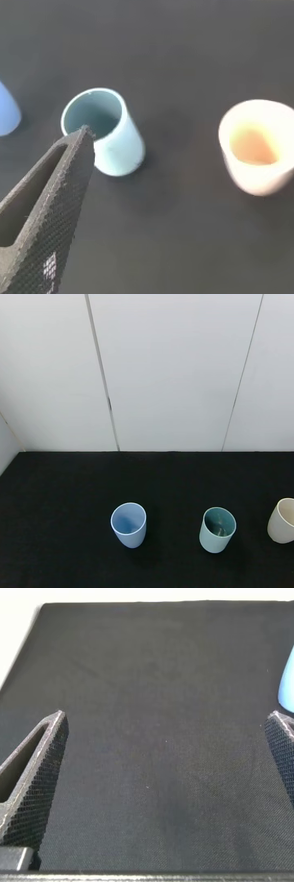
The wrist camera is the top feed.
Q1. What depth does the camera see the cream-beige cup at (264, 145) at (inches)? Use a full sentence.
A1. Along the camera's viewing axis, the cream-beige cup at (264, 145) is 14.5 in out.

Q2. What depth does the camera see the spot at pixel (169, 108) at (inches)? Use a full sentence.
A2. Along the camera's viewing axis, the spot at pixel (169, 108) is 18.7 in out.

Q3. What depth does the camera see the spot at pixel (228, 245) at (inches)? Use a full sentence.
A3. Along the camera's viewing axis, the spot at pixel (228, 245) is 14.7 in out.

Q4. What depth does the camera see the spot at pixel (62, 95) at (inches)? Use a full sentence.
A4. Along the camera's viewing axis, the spot at pixel (62, 95) is 21.0 in out.

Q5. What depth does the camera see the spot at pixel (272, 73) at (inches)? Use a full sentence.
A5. Along the camera's viewing axis, the spot at pixel (272, 73) is 18.1 in out.

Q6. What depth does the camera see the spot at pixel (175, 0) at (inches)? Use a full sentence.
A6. Along the camera's viewing axis, the spot at pixel (175, 0) is 22.6 in out.

